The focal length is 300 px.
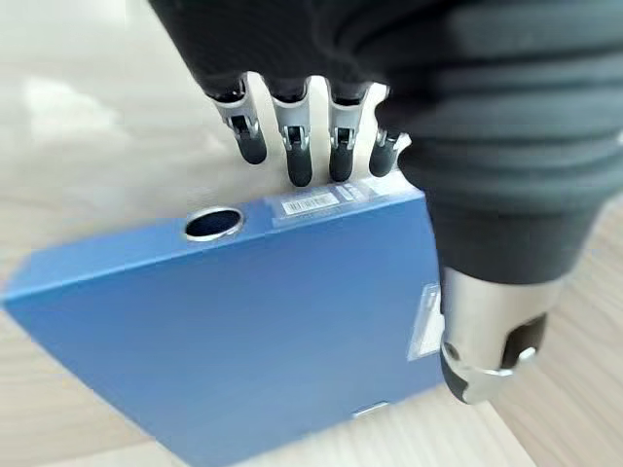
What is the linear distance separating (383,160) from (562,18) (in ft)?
0.39

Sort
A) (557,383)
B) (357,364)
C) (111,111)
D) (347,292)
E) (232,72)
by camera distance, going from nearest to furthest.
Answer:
(232,72), (111,111), (347,292), (357,364), (557,383)

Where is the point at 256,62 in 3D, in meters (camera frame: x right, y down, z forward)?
(-0.014, -0.042, 0.069)

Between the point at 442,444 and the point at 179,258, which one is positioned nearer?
the point at 179,258

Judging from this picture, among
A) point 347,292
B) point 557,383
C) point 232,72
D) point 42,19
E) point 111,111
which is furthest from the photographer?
point 557,383

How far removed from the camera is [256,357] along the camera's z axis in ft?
0.58

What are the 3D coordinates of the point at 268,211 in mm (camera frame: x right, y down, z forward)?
(-24, -19, 149)

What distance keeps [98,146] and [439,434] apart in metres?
0.36

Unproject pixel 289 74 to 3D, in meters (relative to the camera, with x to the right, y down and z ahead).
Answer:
(-0.006, -0.041, 0.071)

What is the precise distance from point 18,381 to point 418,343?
28.1 cm

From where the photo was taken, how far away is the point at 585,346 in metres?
0.25

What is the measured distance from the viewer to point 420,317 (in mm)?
212

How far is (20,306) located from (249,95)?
11.8 centimetres

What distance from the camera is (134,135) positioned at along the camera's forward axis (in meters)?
0.14

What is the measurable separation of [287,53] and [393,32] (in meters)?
0.03

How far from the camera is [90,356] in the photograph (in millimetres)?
138

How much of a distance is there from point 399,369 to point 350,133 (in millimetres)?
198

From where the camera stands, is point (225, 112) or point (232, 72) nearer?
point (232, 72)

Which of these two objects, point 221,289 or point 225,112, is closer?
point 225,112

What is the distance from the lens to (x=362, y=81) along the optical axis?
0.214 feet

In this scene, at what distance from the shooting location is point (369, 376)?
24.3 centimetres

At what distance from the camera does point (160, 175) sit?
0.15 meters

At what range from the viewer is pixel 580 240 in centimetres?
5.9
